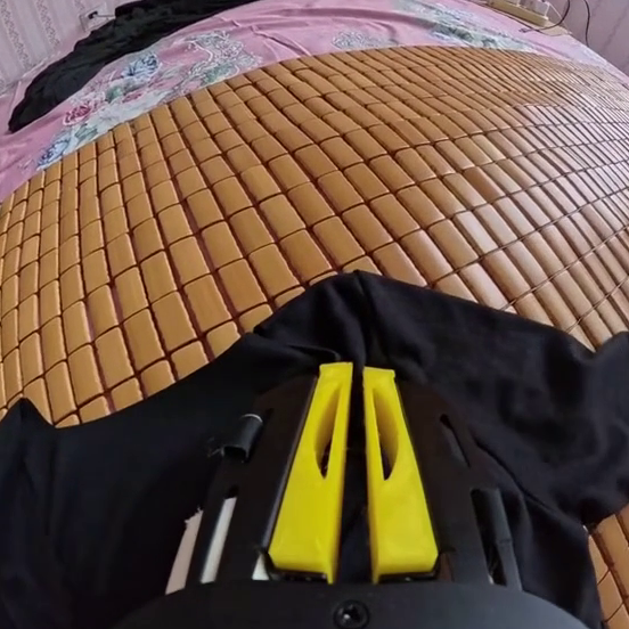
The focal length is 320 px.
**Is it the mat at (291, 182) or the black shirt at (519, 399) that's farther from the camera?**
The mat.

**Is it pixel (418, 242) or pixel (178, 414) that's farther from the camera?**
Pixel (418, 242).

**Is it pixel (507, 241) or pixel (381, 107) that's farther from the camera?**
Pixel (381, 107).

